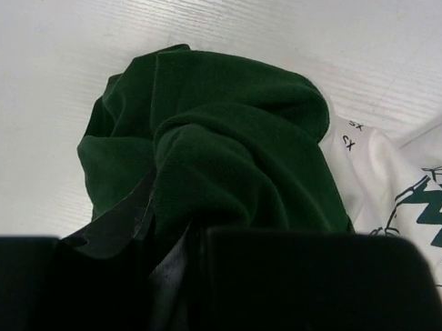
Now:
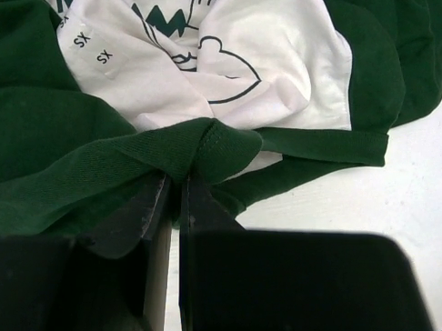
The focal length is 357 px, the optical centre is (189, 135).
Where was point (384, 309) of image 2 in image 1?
on the gripper
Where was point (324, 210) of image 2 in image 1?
hidden
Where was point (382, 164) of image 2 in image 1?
out of view
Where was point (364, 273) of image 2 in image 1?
on the gripper
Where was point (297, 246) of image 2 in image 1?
on the gripper
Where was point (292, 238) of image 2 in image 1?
on the gripper
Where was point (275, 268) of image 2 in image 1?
on the gripper
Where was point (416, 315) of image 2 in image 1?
on the gripper
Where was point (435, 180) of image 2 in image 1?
out of view
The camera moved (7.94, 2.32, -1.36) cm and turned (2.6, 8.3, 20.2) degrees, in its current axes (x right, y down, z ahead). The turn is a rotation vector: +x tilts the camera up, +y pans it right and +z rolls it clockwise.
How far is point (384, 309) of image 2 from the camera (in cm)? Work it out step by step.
In image 1: it moves with the camera, so can't triangulate
Depth ≈ 3.0 cm
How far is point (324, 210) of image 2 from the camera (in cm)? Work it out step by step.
In image 1: hidden, so can't triangulate
Depth ≈ 33.5 cm
